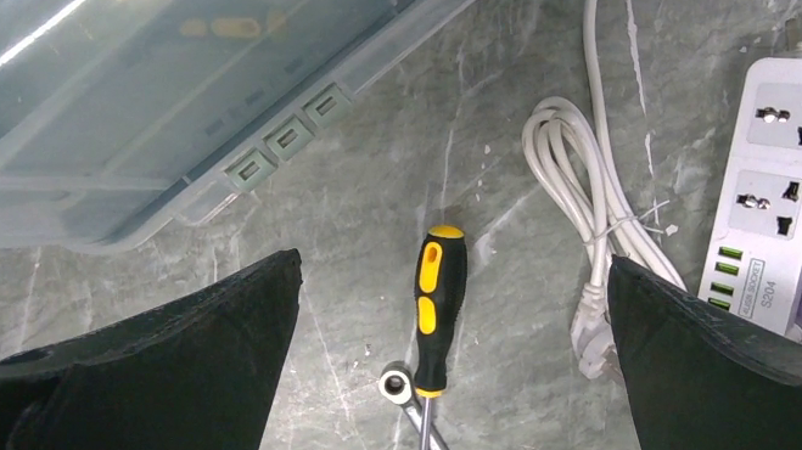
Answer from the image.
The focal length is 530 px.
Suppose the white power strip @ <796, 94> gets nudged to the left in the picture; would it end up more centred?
yes
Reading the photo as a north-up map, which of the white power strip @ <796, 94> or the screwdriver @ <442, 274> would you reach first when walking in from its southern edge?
the screwdriver
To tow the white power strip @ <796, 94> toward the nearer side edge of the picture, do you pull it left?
no
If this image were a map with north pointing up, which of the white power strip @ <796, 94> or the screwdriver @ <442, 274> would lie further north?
the white power strip
